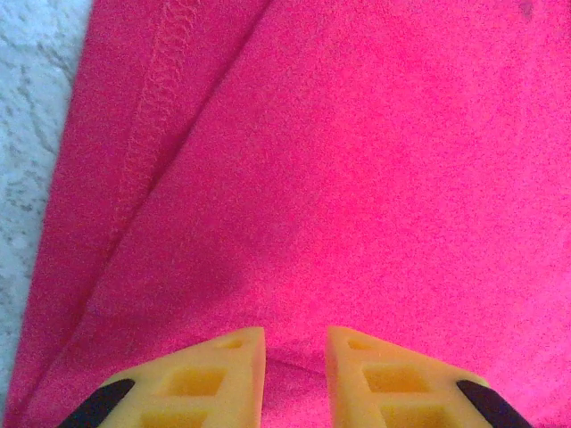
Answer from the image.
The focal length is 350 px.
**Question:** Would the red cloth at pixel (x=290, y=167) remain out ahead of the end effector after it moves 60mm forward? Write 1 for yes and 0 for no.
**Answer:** 0

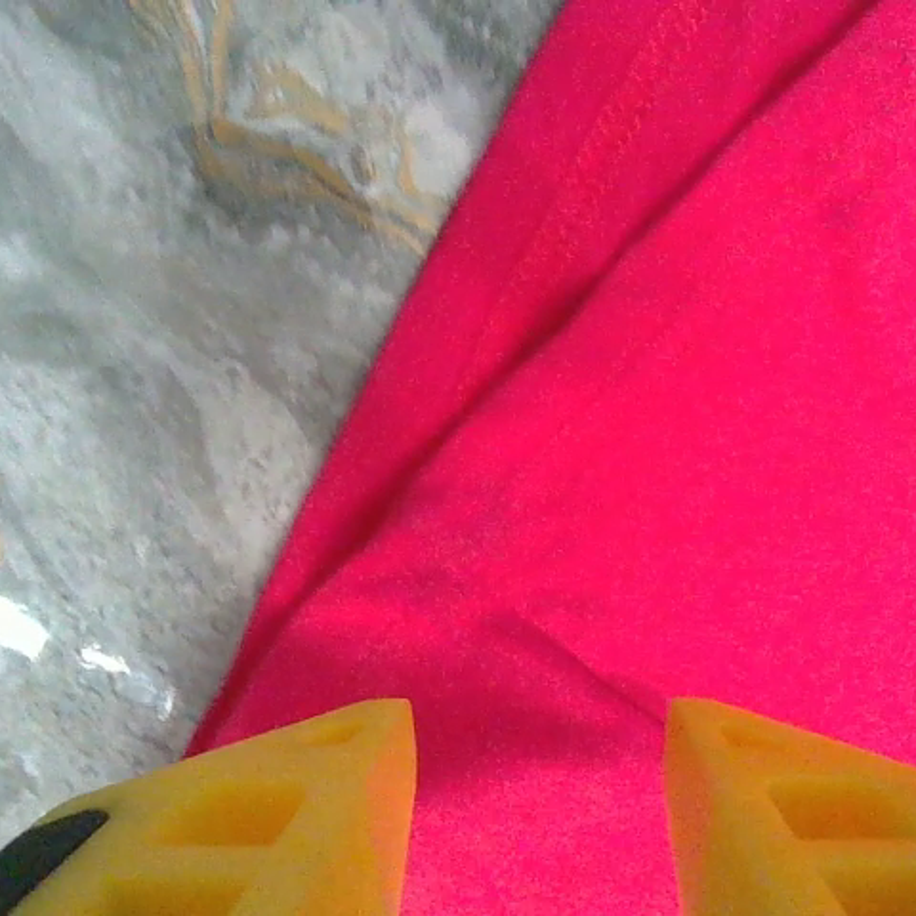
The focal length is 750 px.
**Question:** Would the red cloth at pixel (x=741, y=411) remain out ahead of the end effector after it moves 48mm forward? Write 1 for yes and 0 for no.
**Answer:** 1

